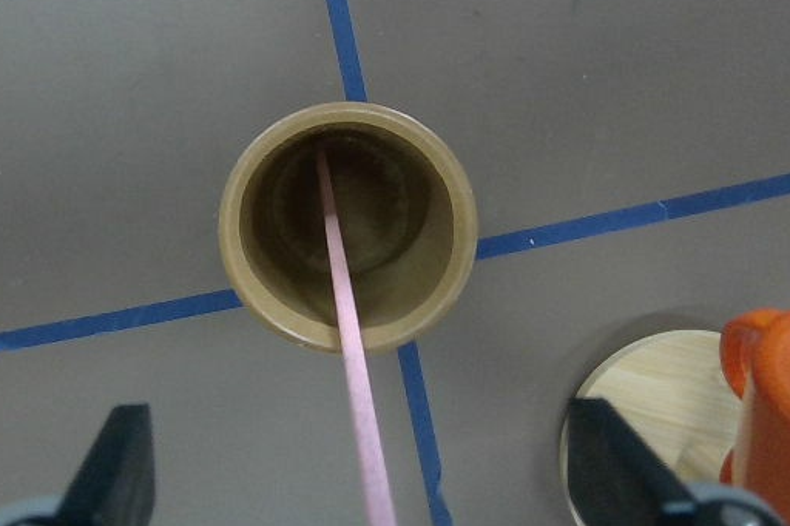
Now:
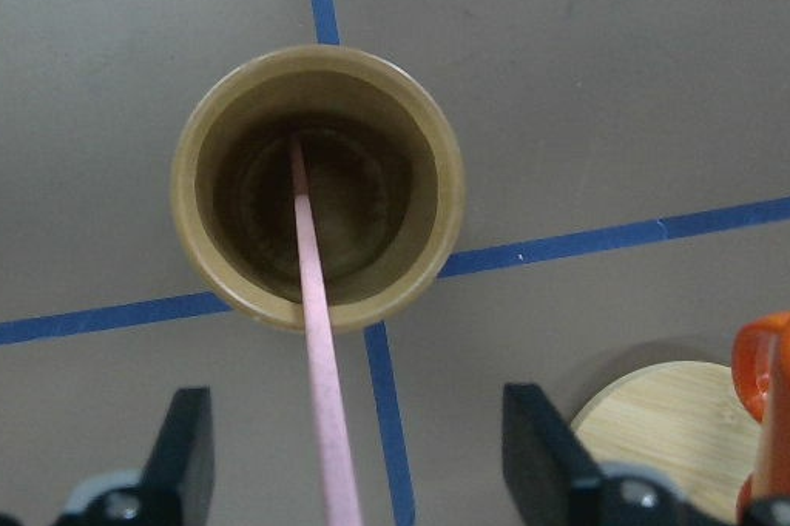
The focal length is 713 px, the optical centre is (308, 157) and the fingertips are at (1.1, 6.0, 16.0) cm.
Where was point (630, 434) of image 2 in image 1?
[632, 398]
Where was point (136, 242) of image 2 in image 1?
[179, 243]
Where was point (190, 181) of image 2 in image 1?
[235, 227]
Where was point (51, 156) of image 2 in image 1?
[95, 169]
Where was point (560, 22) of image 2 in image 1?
[566, 18]
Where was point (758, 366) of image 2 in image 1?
[742, 355]
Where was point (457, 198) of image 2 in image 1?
[471, 233]
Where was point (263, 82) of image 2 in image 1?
[295, 133]
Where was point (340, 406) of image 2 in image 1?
[375, 428]
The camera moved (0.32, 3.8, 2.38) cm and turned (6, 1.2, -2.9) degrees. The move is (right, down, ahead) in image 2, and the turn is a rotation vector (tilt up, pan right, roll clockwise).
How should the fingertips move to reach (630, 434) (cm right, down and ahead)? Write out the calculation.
Match in image 1: (632, 398)
Lens distortion: small
Corrected for the turn = (632, 398) rotated by (-6, -1.2, 2.9) degrees = (613, 498)
Shift in y = 498 - 434 = 64 px
Pixels from centre = 498 - 157 = 341 px
Depth = (focal length * move down - pixels from centre * move ahead) / shift = (713 * 3.8 - 341 * 2.38) / 64 = (2709.4 - 811.58) / 64 = 1897.82 / 64 = 29.7 cm
Right of the camera = (x - centre x) * depth / focal length = (630 - 308) * 29.7 / 713 = 13.4 cm
Down from the camera = (y - centre y) * depth / focal length = (434 - 157) * 29.7 / 713 = 11.5 cm
From the fingertips = (right, down, depth) - fingertips = (13.4, 11.5, 29.7) - (1.1, 6.0, 16.0) = (12.3, 5.5, 13.7) cm
Would the fingertips close on that exact spot? no
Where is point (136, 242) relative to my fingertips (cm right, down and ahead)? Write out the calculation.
Match in image 1: (179, 243)
Lens distortion: small
Corrected for the turn = (179, 243) rotated by (-6, -1.2, 2.9) degrees = (155, 313)
Shift in y = 313 - 242 = 71 px
Pixels from centre = 313 - 157 = 156 px
Depth = (focal length * move down - pixels from centre * move ahead) / shift = (713 * 3.8 - 156 * 2.38) / 71 = (2709.4 - 371.28) / 71 = 2338.12 / 71 = 32.9 cm
Right of the camera = (x - centre x) * depth / focal length = (136 - 308) * 32.9 / 713 = -7.9 cm
Down from the camera = (y - centre y) * depth / focal length = (242 - 157) * 32.9 / 713 = 3.9 cm
From the fingertips = (right, down, depth) - fingertips = (-7.9, 3.9, 32.9) - (1.1, 6.0, 16.0) = (-9.0, -2.1, 16.9) cm
Would the fingertips close on that exact spot? no
